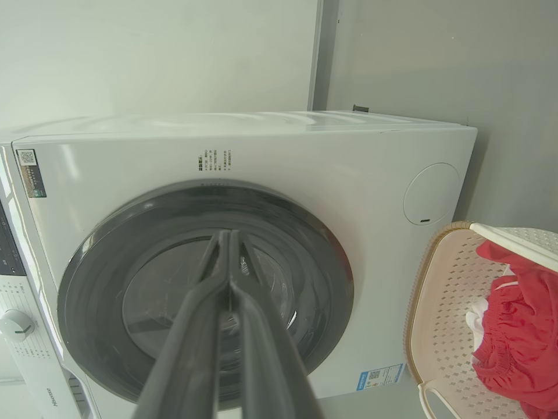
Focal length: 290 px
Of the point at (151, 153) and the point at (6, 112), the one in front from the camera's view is the point at (151, 153).
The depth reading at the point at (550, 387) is 38.1 cm.
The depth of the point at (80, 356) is 41.9 cm.
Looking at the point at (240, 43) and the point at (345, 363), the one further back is the point at (240, 43).
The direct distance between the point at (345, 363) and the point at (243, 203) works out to 44.9 cm.
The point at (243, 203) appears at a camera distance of 42.0 cm.
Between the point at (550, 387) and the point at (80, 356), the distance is 68.3 cm.
